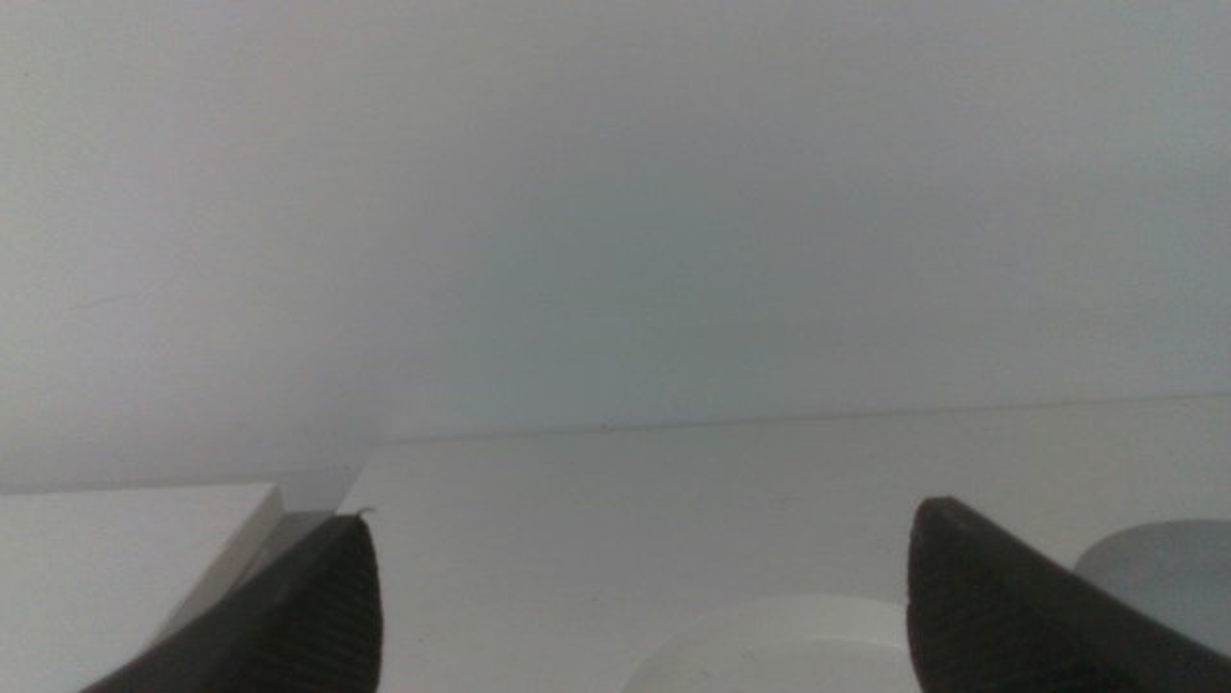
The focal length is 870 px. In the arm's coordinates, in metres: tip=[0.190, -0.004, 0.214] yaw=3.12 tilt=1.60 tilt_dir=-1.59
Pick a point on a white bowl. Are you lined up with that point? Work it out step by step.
White bowl: pixel (781, 645)
Spot straight below the gripper: below the image
Offset right in the image: about 0.062 m
Offset up in the image: about 0.229 m
Image right, in the arm's axes = (cos(yaw), sin(yaw)) = (cos(3.12), sin(3.12)) = (-1.000, 0.022)
Image up, in the arm's axes = (-sin(yaw), cos(yaw)) = (-0.022, -1.000)
Move = offset right * image right + offset up * image up = 0.062 * (-1.000, 0.022) + 0.229 * (-0.022, -1.000) = (-0.067, -0.228) m
Goal = tip + move = (0.190, -0.004) + (-0.067, -0.228) = (0.123, -0.232) m
Length of the move = sqrt((-0.067)^2 + (-0.228)^2) = 0.238 m
Lined up (within 0.02 m)? 0.238 >= 0.02, so no
